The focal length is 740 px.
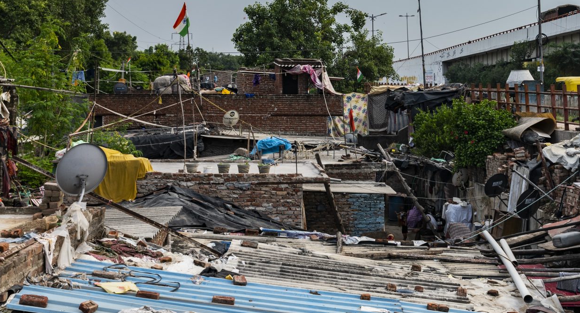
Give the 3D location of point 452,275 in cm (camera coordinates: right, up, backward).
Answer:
(239, -175, -1087)

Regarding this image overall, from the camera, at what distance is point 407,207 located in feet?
82.4

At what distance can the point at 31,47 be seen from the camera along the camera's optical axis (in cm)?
2507

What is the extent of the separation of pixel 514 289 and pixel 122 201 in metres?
6.37

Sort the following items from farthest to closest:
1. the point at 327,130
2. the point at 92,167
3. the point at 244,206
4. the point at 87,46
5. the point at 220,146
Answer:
the point at 87,46 → the point at 327,130 → the point at 220,146 → the point at 244,206 → the point at 92,167

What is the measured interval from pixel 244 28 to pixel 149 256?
34.9 metres

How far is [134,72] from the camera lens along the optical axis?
42343 millimetres

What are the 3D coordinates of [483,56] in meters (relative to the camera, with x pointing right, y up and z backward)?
(14.39, 7.42, -54.86)

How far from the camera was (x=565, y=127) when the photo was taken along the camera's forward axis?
19626 mm

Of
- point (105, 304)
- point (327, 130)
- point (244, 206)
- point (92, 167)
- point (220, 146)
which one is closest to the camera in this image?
point (105, 304)

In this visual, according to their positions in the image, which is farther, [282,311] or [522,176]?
[522,176]

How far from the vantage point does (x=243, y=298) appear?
762 centimetres

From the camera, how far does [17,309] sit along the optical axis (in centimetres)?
637

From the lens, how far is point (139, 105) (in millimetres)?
31600

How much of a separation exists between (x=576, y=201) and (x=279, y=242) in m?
6.68

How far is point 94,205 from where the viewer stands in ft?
31.7

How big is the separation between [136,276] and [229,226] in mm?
5918

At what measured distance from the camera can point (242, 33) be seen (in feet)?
140

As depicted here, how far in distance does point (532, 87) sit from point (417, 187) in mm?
12596

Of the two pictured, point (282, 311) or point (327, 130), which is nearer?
point (282, 311)

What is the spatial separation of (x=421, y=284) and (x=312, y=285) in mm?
1703

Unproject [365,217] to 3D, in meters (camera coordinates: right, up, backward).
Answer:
(1.89, -1.51, -18.40)
